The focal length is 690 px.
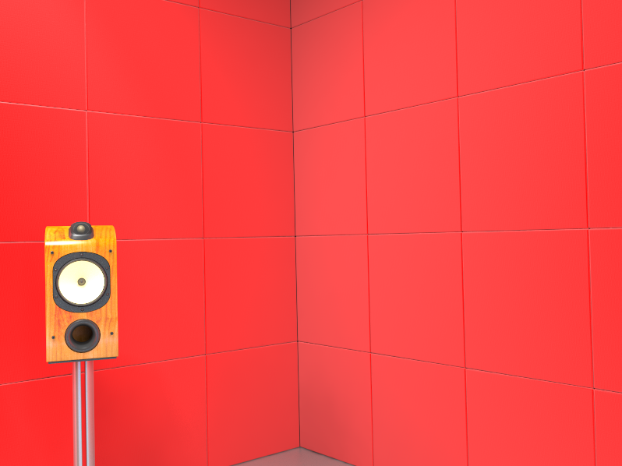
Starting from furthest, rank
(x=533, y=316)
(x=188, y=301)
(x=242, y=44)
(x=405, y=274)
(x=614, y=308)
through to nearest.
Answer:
1. (x=242, y=44)
2. (x=188, y=301)
3. (x=405, y=274)
4. (x=533, y=316)
5. (x=614, y=308)

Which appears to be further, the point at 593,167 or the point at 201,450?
the point at 201,450

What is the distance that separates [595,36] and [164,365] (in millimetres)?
2028

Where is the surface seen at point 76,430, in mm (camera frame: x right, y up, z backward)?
(-711, -600, -2134)

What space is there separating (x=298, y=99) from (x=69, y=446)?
1785mm

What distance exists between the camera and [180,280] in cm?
292

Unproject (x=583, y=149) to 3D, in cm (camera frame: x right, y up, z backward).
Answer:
(86, 26, -215)

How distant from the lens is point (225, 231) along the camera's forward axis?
3.06 m

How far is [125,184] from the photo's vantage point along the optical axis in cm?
277

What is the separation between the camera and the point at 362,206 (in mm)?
2943

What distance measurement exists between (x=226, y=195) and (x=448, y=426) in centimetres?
135

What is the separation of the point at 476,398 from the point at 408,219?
0.73 m

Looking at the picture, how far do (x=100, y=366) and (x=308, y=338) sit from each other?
3.17 ft

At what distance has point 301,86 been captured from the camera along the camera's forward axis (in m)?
3.26

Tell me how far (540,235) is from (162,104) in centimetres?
160

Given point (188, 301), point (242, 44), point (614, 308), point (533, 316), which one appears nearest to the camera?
point (614, 308)

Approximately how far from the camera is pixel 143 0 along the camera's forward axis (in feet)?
9.30

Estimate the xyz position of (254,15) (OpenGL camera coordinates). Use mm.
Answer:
(-260, 1000, -3180)

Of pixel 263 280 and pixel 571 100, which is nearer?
pixel 571 100

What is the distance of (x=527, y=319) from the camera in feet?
7.61

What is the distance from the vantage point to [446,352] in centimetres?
259

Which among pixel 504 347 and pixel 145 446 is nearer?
pixel 504 347

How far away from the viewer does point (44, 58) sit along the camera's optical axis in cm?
258
